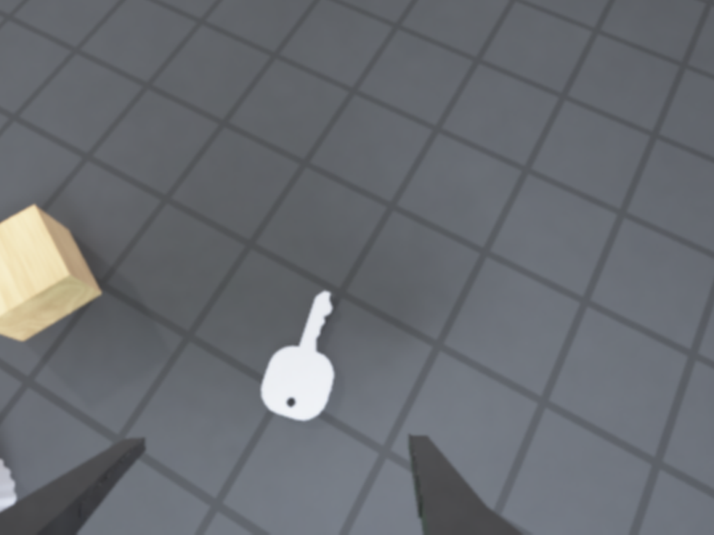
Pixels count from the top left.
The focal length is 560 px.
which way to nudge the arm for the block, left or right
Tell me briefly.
From what I can see, left.
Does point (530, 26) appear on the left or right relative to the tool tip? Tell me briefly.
Should be right.
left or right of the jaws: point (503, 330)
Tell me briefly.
Easy: right.
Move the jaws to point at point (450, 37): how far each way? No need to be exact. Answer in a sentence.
You'd go 65 millimeters right and 146 millimeters up.
